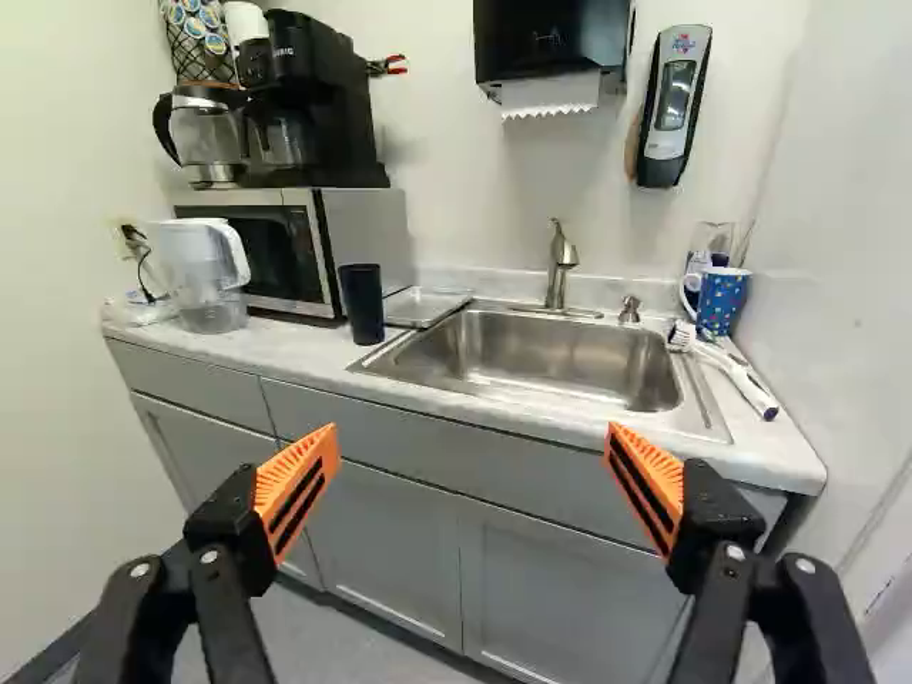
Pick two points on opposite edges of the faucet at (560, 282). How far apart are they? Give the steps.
Real size ≈ 19.3 cm
Opposite edges: (559, 310), (564, 236)
Size in the image = √((564 - 559)² + (310 - 236)²) = 74 px
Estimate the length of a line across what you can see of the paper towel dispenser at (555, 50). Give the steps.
Real size ≈ 29.8 cm
Opposite edges: (475, 50), (627, 50)
Size in the image = 627 - 475 = 152 px
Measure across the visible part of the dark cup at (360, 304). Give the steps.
Real size ≈ 7.6 cm
Opposite edges: (345, 306), (380, 303)
Size in the image = √((380 - 345)² + (306 - 303)²) = 35 px
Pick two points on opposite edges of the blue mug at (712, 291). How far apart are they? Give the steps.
Real size ≈ 13.7 cm
Opposite edges: (705, 328), (718, 267)
Size in the image = √((718 - 705)² + (328 - 267)²) = 62 px
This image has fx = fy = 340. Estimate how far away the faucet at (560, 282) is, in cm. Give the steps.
Distance = focal length · real size / size in the image = 340 · 19.3 / 74 = 88.7 cm
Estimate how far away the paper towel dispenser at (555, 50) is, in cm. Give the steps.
Distance = focal length · real size / size in the image = 340 · 29.8 / 152 = 66.7 cm
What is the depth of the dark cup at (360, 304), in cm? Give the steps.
Distance = focal length · real size / size in the image = 340 · 7.6 / 35 = 73.8 cm
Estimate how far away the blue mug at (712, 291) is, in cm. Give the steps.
Distance = focal length · real size / size in the image = 340 · 13.7 / 62 = 75.1 cm
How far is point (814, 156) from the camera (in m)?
0.535
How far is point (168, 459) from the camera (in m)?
1.100
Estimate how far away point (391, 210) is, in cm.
98.9
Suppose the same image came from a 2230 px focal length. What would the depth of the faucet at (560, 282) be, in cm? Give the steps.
Distance = focal length · real size / size in the image = 2230 · 19.3 / 74 = 581.6 cm
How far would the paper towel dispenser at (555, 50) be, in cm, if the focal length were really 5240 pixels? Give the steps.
Distance = focal length · real size / size in the image = 5240 · 29.8 / 152 = 1027.3 cm
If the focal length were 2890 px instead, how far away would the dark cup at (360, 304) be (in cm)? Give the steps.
Distance = focal length · real size / size in the image = 2890 · 7.6 / 35 = 627.5 cm
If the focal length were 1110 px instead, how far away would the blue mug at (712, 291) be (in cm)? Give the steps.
Distance = focal length · real size / size in the image = 1110 · 13.7 / 62 = 245.3 cm
